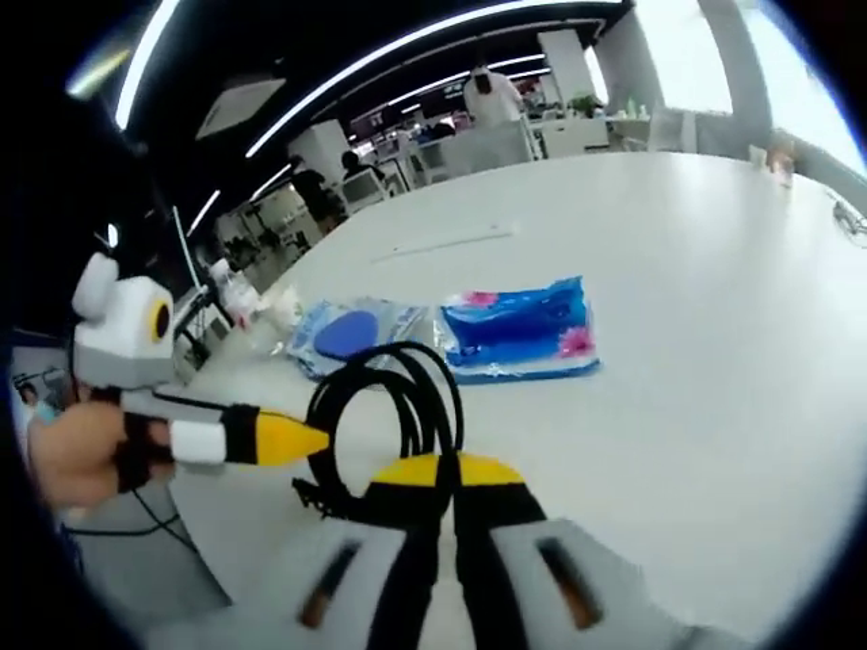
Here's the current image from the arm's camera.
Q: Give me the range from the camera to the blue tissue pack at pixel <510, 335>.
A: The blue tissue pack at pixel <510, 335> sits 9.5 inches from the camera.
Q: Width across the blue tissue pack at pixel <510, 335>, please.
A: The width across the blue tissue pack at pixel <510, 335> works out to 5.3 inches.
